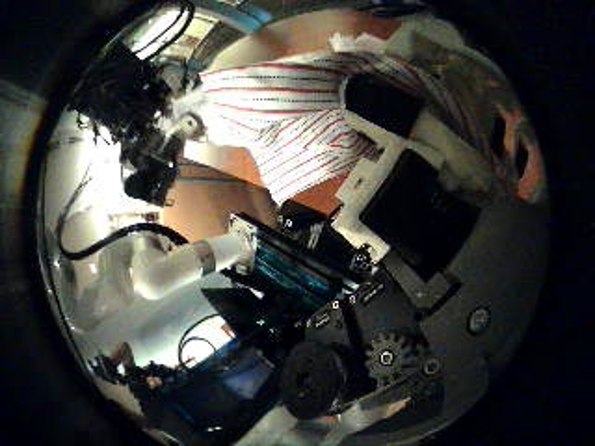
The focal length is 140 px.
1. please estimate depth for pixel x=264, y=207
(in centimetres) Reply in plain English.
The range from the camera to pixel x=264, y=207 is 129 centimetres.
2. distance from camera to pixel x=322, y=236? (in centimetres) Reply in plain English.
Seen from the camera, pixel x=322, y=236 lies at a depth of 69 centimetres.
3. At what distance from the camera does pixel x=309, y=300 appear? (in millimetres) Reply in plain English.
The camera sees pixel x=309, y=300 at a depth of 336 millimetres.
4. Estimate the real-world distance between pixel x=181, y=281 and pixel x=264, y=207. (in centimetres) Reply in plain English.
A string stretched from pixel x=181, y=281 to pixel x=264, y=207 would measure 107 centimetres.
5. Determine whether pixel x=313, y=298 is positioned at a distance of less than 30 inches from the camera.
yes
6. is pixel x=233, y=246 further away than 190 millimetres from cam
yes
